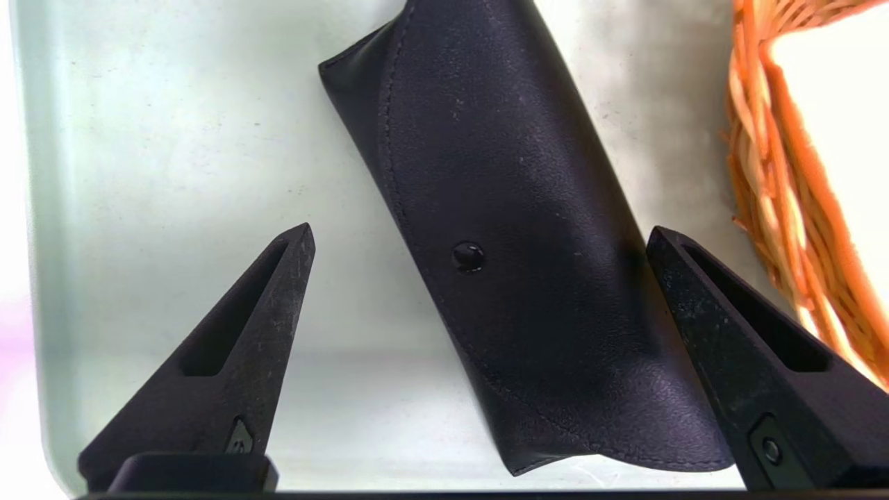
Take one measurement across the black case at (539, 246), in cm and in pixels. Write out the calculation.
Physical span: about 6.3 cm
Opposite edges: (433, 297), (627, 205)
Span in pixels = sqrt((627 - 433)^2 + (297 - 205)^2) = 215 px
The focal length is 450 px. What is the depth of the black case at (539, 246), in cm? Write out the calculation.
Depth = focal length * physical span / span in pixels = 450 * 6.3 / 215 = 13.2 cm
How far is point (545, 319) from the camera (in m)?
0.13
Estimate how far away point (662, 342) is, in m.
0.12
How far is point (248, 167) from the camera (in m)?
0.17
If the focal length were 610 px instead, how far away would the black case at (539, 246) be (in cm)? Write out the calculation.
Depth = focal length * physical span / span in pixels = 610 * 6.3 / 215 = 17.9 cm
